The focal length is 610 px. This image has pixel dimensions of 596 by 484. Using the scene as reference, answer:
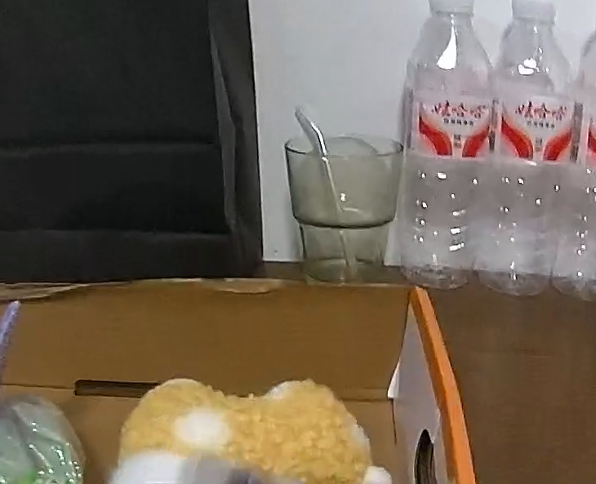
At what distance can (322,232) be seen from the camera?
444 mm

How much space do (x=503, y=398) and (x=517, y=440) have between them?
0.038 metres

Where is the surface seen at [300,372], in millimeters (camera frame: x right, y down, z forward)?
(1, 70, 321)

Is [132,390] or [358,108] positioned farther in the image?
[358,108]

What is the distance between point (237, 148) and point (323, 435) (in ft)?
0.783

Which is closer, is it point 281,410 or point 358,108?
point 281,410

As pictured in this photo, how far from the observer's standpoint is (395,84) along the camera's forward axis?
1.534 feet

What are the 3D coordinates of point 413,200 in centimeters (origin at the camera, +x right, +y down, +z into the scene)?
(8.5, -3.2, 44.4)

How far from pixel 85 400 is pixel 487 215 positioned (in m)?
0.309

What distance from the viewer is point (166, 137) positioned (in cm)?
37.6

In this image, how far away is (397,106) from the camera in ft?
1.556

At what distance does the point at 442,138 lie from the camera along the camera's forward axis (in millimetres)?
420

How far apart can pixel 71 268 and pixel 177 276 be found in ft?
0.273

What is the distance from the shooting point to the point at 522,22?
1.333 feet

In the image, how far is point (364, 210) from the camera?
432 mm

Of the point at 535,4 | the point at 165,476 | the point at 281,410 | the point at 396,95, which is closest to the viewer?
the point at 165,476

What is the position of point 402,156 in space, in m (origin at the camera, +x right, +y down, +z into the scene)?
(0.074, -0.062, 0.428)

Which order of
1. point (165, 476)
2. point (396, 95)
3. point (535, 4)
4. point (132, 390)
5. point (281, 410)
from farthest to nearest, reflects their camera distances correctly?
point (396, 95) > point (535, 4) > point (132, 390) > point (281, 410) > point (165, 476)

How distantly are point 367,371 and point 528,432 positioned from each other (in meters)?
0.096

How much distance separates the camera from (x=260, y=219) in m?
0.503

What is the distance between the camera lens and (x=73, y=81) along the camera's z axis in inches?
14.76

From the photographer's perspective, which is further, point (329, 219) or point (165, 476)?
point (329, 219)

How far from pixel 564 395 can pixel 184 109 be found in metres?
0.289
